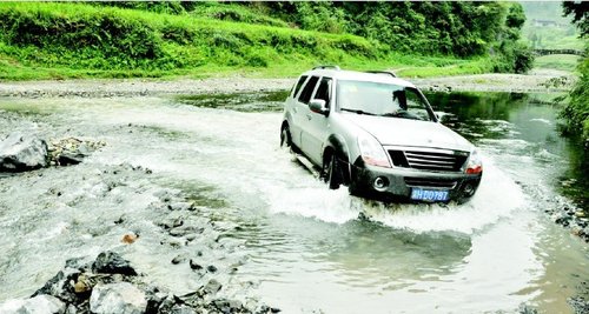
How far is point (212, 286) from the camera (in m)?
4.926
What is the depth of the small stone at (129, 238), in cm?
604.1
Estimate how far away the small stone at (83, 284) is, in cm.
435.9
